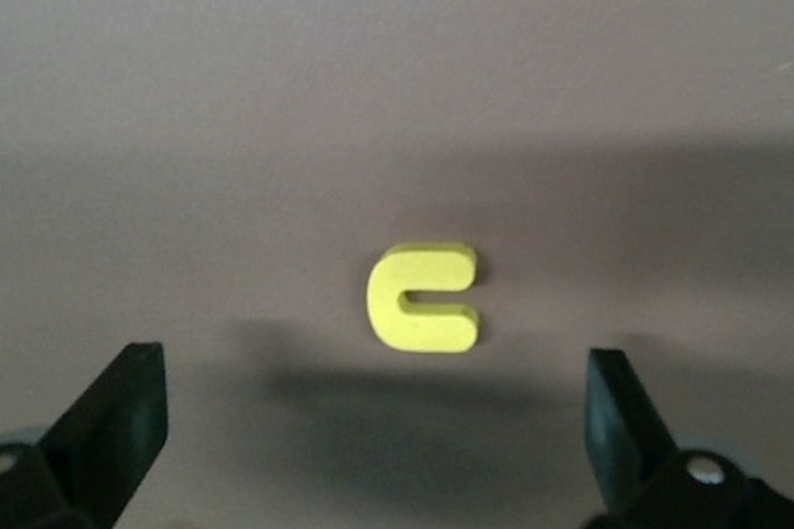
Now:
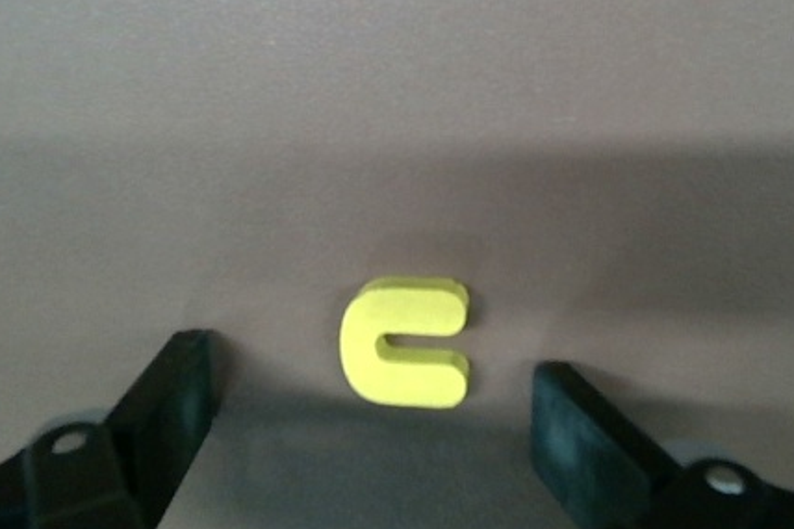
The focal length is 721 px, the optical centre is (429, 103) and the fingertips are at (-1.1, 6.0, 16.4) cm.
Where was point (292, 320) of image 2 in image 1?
[323, 282]
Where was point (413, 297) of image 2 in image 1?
[429, 259]
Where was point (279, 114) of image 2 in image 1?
[308, 105]
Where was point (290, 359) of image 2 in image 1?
[323, 314]
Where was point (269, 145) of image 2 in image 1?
[301, 133]
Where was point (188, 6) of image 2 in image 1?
[226, 15]
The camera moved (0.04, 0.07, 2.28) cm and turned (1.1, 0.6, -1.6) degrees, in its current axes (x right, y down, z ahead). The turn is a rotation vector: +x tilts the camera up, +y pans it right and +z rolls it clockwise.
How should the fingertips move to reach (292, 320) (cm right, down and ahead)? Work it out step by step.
Same point in image 1: (323, 282)
Lens distortion: small
Corrected for the turn = (323, 282) rotated by (-1.1, -0.6, 1.6) degrees = (310, 294)
Shift in y = 294 - 320 = -26 px
Pixels from centre = 294 - 103 = 191 px
Depth = (focal length * move down - pixels from centre * move ahead) / shift = (721 * 0.07 - 191 * 2.28) / (-26) = (50.47 - 435.48) / (-26) = -385.01 / (-26) = 14.8 cm
Right of the camera = (x - centre x) * depth / focal length = (292 - 429) * 14.8 / 721 = -2.8 cm
Down from the camera = (y - centre y) * depth / focal length = (320 - 103) * 14.8 / 721 = 4.5 cm
Offset = (right, down, depth) - fingertips = (-2.8, 4.5, 14.8) - (-1.1, 6.0, 16.4) = (-1.7, -1.5, -1.6) cm
Is that point where the fingertips would close? maybe
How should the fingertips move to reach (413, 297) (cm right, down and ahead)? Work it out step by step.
Same point in image 1: (429, 259)
Lens distortion: small
Corrected for the turn = (429, 259) rotated by (-1.1, -0.6, 1.6) degrees = (417, 273)
Shift in y = 273 - 297 = -24 px
Pixels from centre = 273 - 103 = 170 px
Depth = (focal length * move down - pixels from centre * move ahead) / shift = (721 * 0.07 - 170 * 2.28) / (-24) = (50.47 - 387.6) / (-24) = -337.13 / (-24) = 14.0 cm
Right of the camera = (x - centre x) * depth / focal length = (413 - 429) * 14.0 / 721 = -0.3 cm
Down from the camera = (y - centre y) * depth / focal length = (297 - 103) * 14.0 / 721 = 3.8 cm
Offset = (right, down, depth) - fingertips = (-0.3, 3.8, 14.0) - (-1.1, 6.0, 16.4) = (0.8, -2.2, -2.4) cm
Is that point where the fingertips would close? no
